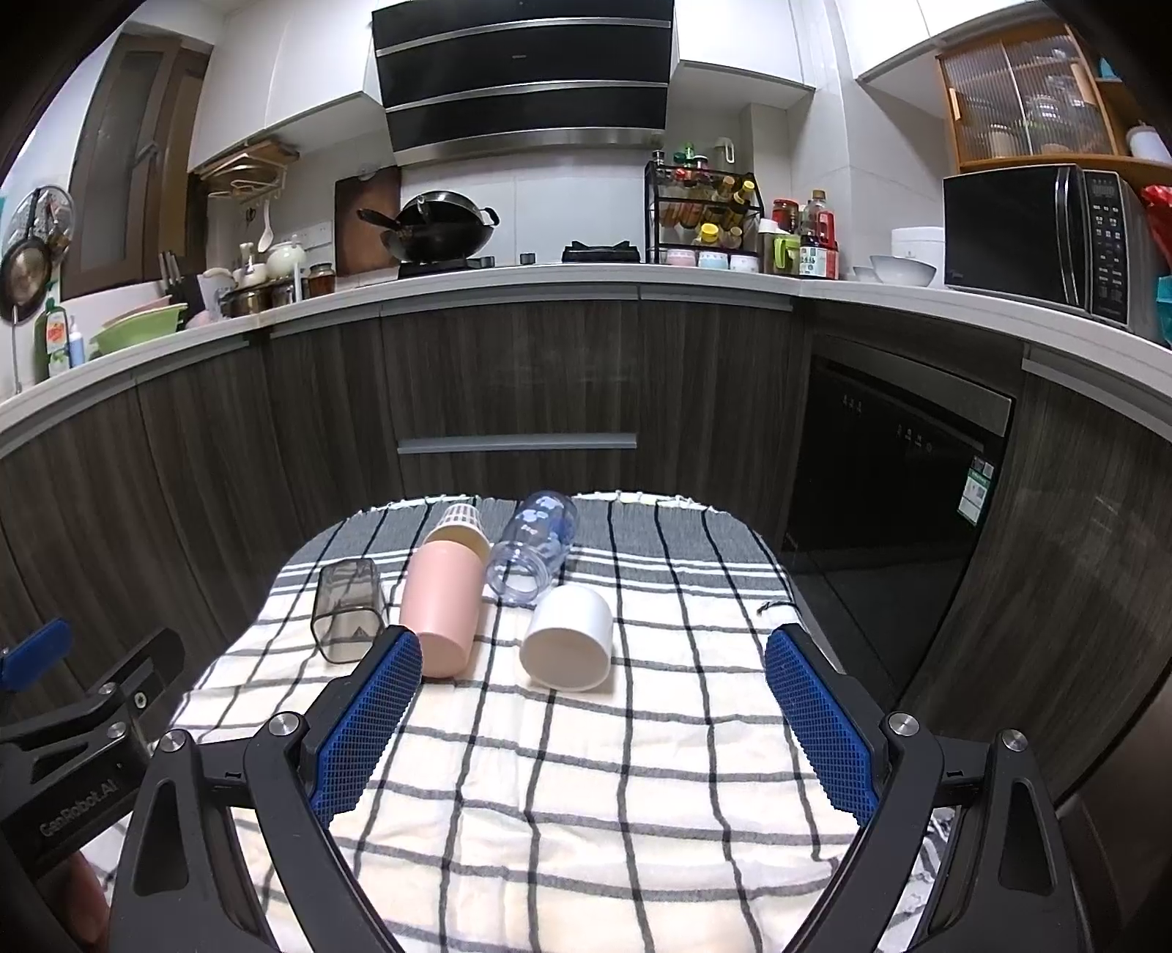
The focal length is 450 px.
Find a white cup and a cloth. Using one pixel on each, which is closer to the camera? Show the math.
White cup: at (568, 643), depth: about 31.2 cm
Cloth: at (657, 808), depth: about 23.5 cm
Compare the depths: 23.5 < 31.2
Closer: cloth
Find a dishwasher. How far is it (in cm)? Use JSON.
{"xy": [901, 451], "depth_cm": 61.5}
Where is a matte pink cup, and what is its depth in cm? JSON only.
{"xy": [445, 574], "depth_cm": 36.5}
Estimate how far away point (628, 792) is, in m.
0.249
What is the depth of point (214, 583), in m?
0.761
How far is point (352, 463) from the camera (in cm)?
106.7
